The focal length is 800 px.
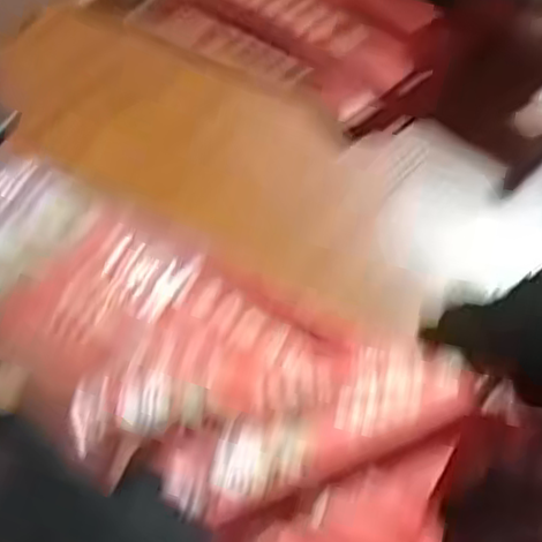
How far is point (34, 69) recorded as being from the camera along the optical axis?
0.696m

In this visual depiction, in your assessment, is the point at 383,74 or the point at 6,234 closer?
the point at 6,234

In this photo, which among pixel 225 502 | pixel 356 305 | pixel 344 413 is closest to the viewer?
pixel 225 502

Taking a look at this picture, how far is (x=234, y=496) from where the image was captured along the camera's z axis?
363 mm

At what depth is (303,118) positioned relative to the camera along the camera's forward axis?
589 millimetres

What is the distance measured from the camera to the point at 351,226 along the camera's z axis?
1.856 feet

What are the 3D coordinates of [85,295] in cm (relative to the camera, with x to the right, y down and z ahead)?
(-10.2, 1.3, 44.7)

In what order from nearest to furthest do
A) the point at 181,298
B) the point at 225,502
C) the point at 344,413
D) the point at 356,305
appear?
the point at 225,502 → the point at 344,413 → the point at 181,298 → the point at 356,305

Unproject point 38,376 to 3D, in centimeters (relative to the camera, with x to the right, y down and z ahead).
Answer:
(-12.4, 5.6, 43.7)

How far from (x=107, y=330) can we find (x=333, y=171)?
0.218 m

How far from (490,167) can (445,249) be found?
6.8cm

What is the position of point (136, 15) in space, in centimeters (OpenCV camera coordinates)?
(-11.4, -21.7, 66.9)

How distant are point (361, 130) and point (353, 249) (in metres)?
0.087

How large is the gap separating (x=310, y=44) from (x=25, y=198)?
0.816ft

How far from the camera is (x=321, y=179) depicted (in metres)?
0.576

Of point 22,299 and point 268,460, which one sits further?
point 22,299

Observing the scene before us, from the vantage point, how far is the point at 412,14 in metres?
0.550

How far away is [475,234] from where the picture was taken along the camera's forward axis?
0.542 meters

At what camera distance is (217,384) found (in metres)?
0.413

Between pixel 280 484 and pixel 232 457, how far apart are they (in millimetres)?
25

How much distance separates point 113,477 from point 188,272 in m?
0.119

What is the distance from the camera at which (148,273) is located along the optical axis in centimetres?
44.6
